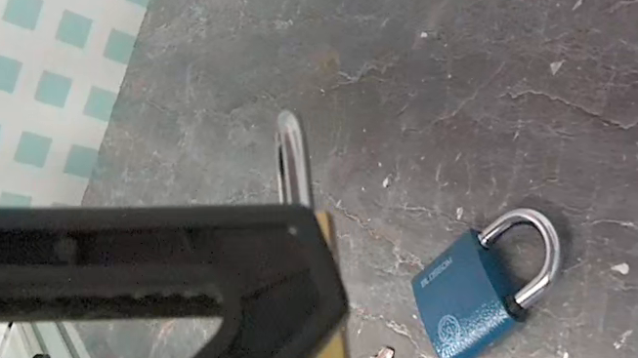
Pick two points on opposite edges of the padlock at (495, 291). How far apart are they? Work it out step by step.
Real size: about 3.6 cm
Opposite edges: (456, 239), (519, 322)
Apparent size = sqrt((519 - 456)^2 + (322 - 239)^2) = 104 px
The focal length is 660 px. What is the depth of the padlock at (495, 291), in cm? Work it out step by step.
Distance from the camera = focal length * real size / apparent size = 660 * 3.6 / 104 = 22.8 cm
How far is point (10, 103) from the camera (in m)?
0.64
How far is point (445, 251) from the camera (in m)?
0.26
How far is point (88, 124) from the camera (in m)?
0.69
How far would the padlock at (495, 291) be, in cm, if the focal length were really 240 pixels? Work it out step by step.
Distance from the camera = focal length * real size / apparent size = 240 * 3.6 / 104 = 8.3 cm
